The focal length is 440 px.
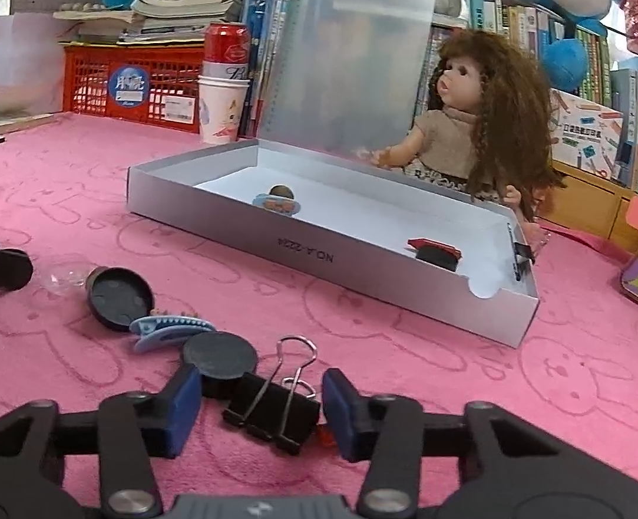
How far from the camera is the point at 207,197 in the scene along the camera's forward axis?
0.291 metres

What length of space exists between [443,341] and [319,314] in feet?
0.245

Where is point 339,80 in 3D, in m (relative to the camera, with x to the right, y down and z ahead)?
(0.036, -0.267, 0.620)

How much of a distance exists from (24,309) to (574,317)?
15.03 inches

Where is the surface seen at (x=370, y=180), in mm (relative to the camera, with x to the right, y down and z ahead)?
(58, -87, 479)

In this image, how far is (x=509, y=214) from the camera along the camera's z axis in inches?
16.99

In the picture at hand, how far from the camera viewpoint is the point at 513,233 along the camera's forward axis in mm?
392

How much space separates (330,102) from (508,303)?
1.561 ft

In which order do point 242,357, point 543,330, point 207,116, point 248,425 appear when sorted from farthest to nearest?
point 207,116, point 543,330, point 242,357, point 248,425

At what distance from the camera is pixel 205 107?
0.606 meters

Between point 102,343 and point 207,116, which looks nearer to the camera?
point 102,343

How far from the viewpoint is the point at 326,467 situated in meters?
0.151

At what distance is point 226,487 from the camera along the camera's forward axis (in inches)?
5.26

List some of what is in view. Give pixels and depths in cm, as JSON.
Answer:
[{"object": "tilted black cap", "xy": [121, 301], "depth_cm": 20.0}, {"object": "black disc", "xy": [220, 357], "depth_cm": 17.9}, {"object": "black binder clip", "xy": [273, 413], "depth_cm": 15.9}, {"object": "blue hair clip", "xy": [172, 331], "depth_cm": 18.9}]

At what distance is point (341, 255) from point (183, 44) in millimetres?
546

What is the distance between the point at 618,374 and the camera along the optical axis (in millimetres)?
245

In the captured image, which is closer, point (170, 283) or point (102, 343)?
point (102, 343)

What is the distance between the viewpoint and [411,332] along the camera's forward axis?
9.83 inches
